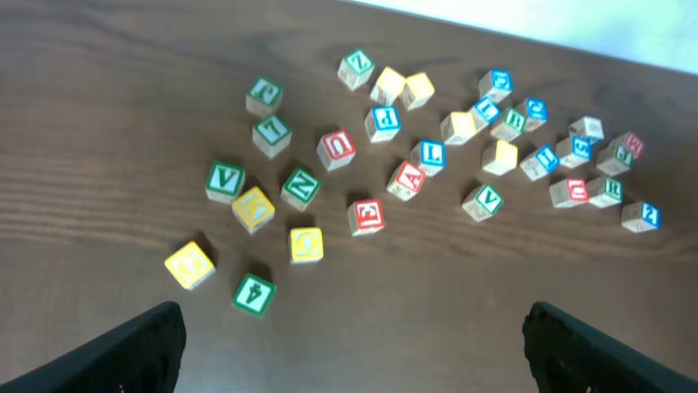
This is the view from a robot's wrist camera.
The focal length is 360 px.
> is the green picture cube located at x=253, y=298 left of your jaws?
Yes.
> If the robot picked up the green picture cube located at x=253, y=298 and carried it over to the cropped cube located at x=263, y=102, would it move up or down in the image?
Up.
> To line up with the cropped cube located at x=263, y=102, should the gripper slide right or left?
Left.
